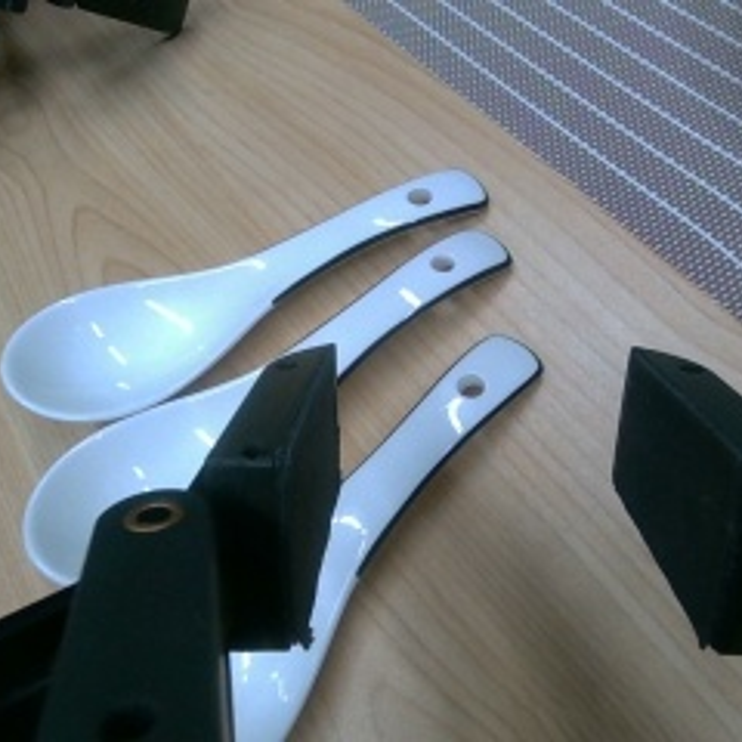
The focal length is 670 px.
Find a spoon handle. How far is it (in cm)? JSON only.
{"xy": [440, 193], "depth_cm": 19.2}
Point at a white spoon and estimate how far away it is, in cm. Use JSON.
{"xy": [115, 347], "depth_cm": 17.8}
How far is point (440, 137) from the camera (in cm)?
21.2
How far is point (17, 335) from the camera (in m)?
0.173
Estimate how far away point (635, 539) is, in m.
0.148
